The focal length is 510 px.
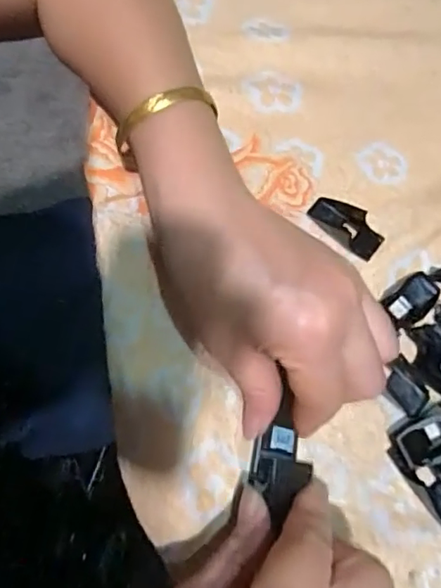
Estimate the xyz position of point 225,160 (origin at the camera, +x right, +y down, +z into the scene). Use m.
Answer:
(0.002, -0.064, 0.234)

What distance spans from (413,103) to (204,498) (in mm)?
264

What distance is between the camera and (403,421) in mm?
274

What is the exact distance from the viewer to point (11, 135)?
42.55 inches

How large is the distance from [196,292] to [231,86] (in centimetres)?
15.7

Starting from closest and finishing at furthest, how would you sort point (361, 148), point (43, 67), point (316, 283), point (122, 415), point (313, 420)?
1. point (316, 283)
2. point (313, 420)
3. point (122, 415)
4. point (361, 148)
5. point (43, 67)

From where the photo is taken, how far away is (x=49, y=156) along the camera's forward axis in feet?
3.56

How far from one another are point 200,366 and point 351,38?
0.775 ft

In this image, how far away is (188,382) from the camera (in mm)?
266

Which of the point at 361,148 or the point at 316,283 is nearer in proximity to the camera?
the point at 316,283

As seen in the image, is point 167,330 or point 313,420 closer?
point 313,420

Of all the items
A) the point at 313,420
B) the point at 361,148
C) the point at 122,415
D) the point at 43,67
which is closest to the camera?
the point at 313,420

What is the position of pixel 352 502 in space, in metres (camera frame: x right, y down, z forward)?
(0.059, 0.093, 0.265)

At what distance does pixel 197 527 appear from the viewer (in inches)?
9.87

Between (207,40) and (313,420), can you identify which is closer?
(313,420)

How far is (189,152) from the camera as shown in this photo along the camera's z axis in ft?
0.74

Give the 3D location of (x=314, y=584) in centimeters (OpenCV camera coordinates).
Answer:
(3.0, 9.2, 19.1)

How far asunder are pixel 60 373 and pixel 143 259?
0.495 feet

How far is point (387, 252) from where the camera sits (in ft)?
0.95

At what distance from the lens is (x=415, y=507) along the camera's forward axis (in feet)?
0.88

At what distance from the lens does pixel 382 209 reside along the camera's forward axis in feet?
0.99

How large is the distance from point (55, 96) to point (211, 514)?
108.6 centimetres

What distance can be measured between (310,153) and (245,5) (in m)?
0.12
